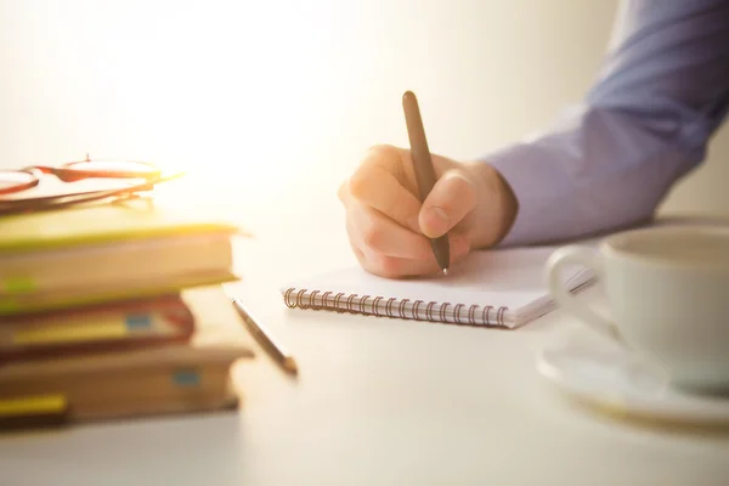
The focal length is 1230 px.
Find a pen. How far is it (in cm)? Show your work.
Pixel: (424, 169)
Edges: (407, 91), (446, 273)
Apparent size = sqrt((446 - 407)^2 + (273 - 91)^2) = 186 px
Physical size: about 13.4 cm
Distance from the camera = focal length * physical size / apparent size = 1230 * 13.4 / 186 = 88.6 cm
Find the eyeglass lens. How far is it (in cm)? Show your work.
Pixel: (112, 167)
Edges: (67, 165), (157, 169)
Apparent size = sqrt((157 - 67)^2 + (169 - 165)^2) = 90 px
Physical size: about 5.6 cm
Distance from the camera = focal length * physical size / apparent size = 1230 * 5.6 / 90 = 76.5 cm
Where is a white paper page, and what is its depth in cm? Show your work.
Pixel: (459, 283)
Edges: (282, 290), (581, 269)
Apparent size = sqrt((581 - 282)^2 + (290 - 269)^2) = 300 px
Physical size: about 20.6 cm
Distance from the camera = focal length * physical size / apparent size = 1230 * 20.6 / 300 = 84.5 cm
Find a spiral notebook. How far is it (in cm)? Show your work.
Pixel: (445, 295)
Edges: (284, 298), (593, 278)
Apparent size = sqrt((593 - 284)^2 + (298 - 278)^2) = 310 px
Physical size: about 20.7 cm
Distance from the camera = focal length * physical size / apparent size = 1230 * 20.7 / 310 = 82.1 cm
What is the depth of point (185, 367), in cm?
63.5
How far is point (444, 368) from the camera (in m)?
0.708
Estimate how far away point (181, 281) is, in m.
0.644
